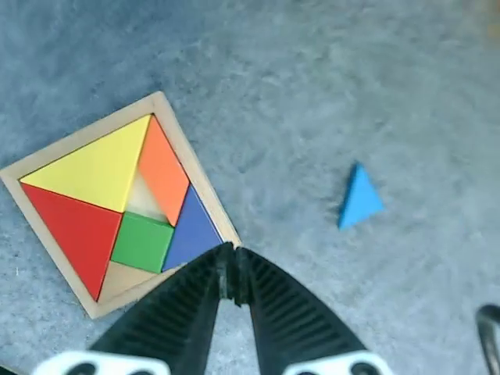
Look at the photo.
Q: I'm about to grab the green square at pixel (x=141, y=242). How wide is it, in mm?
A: 34 mm.
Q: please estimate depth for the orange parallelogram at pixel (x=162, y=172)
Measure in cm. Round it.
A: 23 cm.
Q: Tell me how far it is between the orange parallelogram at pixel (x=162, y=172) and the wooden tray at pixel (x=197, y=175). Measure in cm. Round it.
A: 2 cm.
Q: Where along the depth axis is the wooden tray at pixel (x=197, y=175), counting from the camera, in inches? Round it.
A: 9 in.
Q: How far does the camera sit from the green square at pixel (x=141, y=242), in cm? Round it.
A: 24 cm.
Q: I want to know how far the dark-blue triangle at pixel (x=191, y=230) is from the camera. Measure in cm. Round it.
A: 24 cm.
